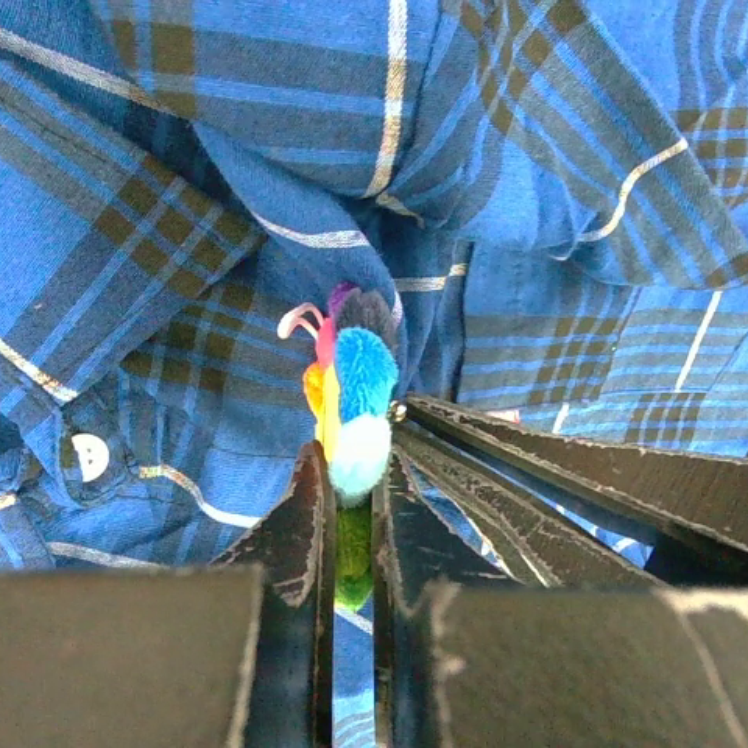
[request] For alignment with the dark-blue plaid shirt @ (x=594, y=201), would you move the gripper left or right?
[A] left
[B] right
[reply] [B] right
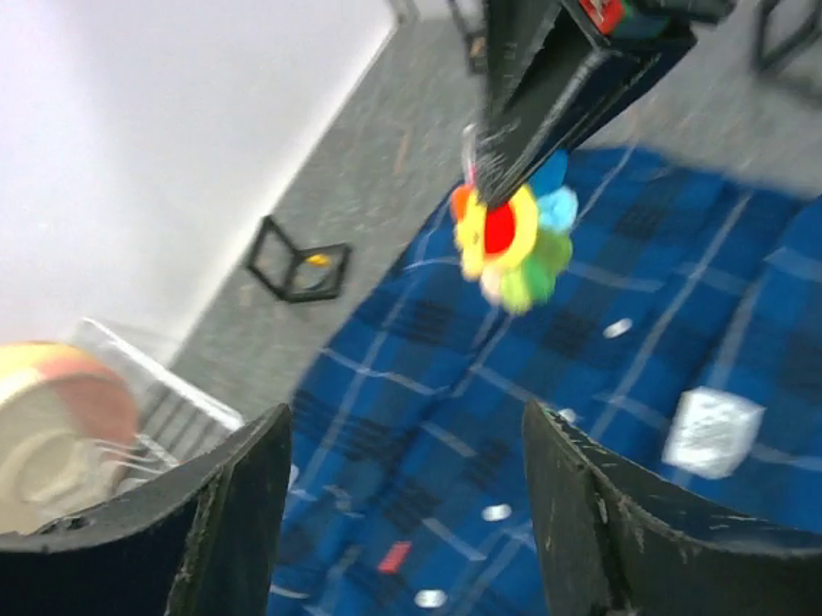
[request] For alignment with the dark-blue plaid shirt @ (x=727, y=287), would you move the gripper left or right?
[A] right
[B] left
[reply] [A] right
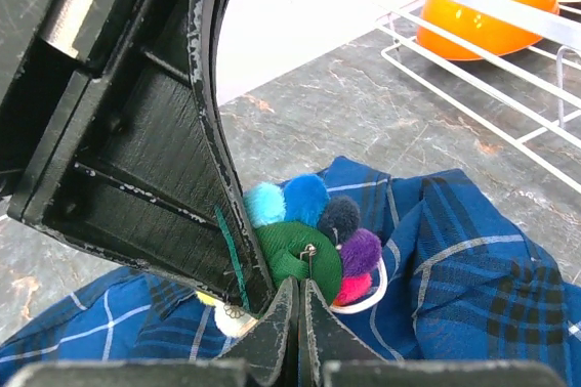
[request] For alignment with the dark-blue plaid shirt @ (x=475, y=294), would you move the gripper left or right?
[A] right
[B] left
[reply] [A] right
